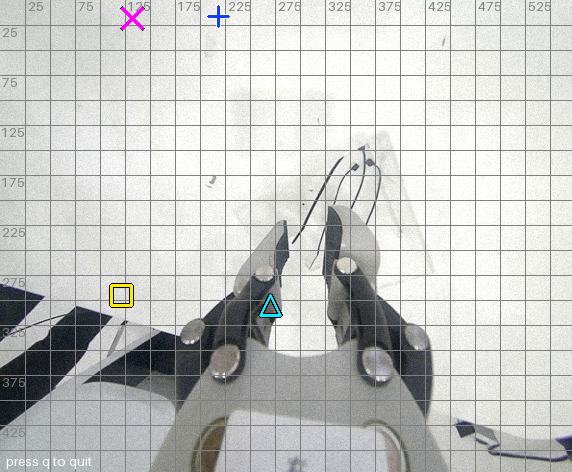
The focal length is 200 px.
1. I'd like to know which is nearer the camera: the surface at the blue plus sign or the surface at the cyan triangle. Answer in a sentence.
The surface at the cyan triangle is closer.
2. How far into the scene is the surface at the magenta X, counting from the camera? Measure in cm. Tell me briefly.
11.5 cm, roughly.
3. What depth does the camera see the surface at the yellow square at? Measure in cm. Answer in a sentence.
I'd say 21.3 cm.
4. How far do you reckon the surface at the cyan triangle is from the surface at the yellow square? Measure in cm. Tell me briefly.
Around 22.5 cm, point to point.
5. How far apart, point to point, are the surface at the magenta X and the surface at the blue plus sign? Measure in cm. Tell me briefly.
~5.2 cm
